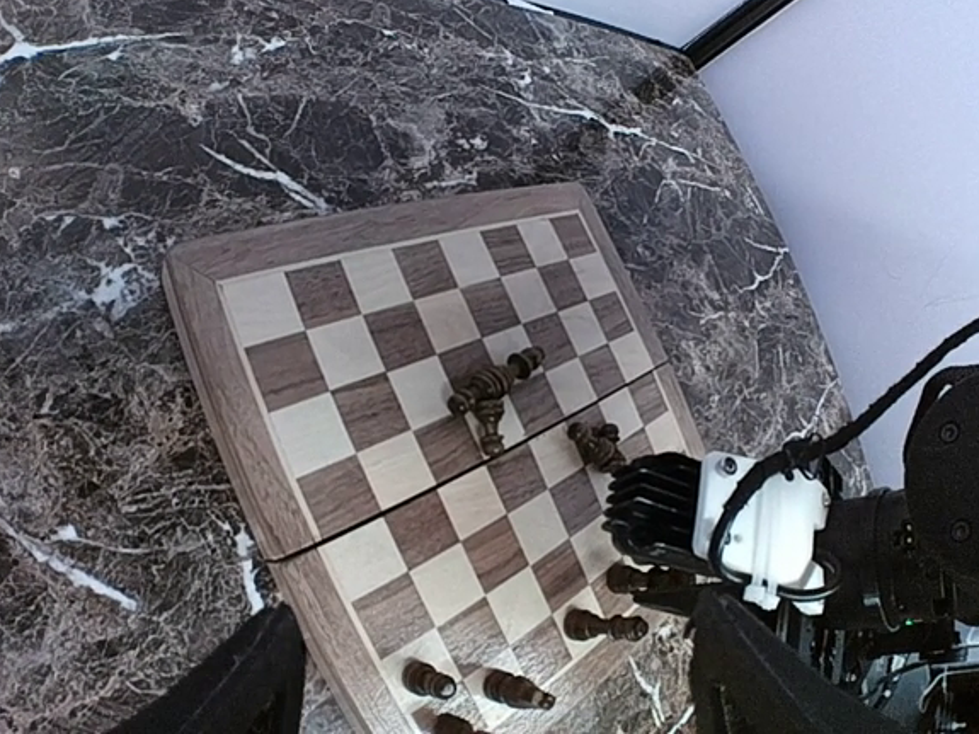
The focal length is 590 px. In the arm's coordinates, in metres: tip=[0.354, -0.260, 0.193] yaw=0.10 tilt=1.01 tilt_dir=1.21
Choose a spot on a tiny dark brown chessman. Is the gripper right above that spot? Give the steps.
Tiny dark brown chessman: at (424, 682)
Spot straight below the gripper: (263, 598)
Error right in the image: about 0.059 m
Error up in the image: about -0.032 m
Image right, in the arm's axes = (cos(yaw), sin(yaw)) = (cos(0.10), sin(0.10)) = (0.995, 0.100)
Image up, in the arm's axes = (-sin(yaw), cos(yaw)) = (-0.100, 0.995)
Move = error right * image right + error up * image up = 0.059 * (0.995, 0.100) + (-0.032) * (-0.100, 0.995) = (0.062, -0.026) m
Goal = tip + move = (0.354, -0.260) + (0.062, -0.026) = (0.416, -0.286) m
Distance to move = sqrt(0.062^2 + (-0.026)^2) = 0.067 m
Lined up (within 0.02 m)? 0.067 >= 0.02, so no
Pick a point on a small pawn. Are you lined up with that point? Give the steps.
Small pawn: at (584, 624)
Spot straight below the gripper: (263, 598)
Error right in the image: about 0.153 m
Error up in the image: about -0.012 m
Image right, in the arm's axes = (cos(yaw), sin(yaw)) = (cos(0.10), sin(0.10)) = (0.995, 0.100)
Image up, in the arm's axes = (-sin(yaw), cos(yaw)) = (-0.100, 0.995)
Move = error right * image right + error up * image up = 0.153 * (0.995, 0.100) + (-0.012) * (-0.100, 0.995) = (0.153, 0.003) m
Goal = tip + move = (0.354, -0.260) + (0.153, 0.003) = (0.507, -0.257) m
Distance to move = sqrt(0.153^2 + 0.003^2) = 0.153 m
Lined up (within 0.02 m)? 0.153 >= 0.02, so no
